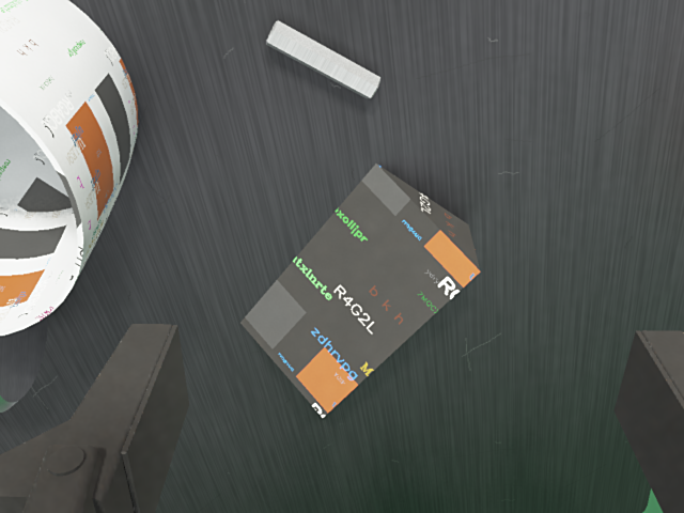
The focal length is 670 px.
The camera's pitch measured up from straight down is 36 deg.
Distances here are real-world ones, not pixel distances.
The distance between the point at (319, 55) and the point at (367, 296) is 9 cm.
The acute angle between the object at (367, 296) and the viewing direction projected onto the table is 35 deg.
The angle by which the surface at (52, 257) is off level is 87 deg.
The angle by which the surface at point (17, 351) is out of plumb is 0 deg.
